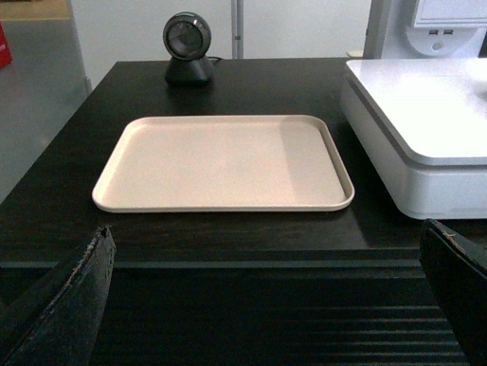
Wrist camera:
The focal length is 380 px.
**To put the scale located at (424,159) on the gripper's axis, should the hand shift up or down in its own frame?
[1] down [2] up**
1

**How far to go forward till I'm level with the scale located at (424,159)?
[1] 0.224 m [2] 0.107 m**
1

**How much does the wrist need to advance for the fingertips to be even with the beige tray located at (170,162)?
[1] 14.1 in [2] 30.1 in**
1

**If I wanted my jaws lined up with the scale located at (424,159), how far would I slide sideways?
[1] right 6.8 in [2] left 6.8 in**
1

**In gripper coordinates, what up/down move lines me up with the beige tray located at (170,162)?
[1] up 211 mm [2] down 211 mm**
2

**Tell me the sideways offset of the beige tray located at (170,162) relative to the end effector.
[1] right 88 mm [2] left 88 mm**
2

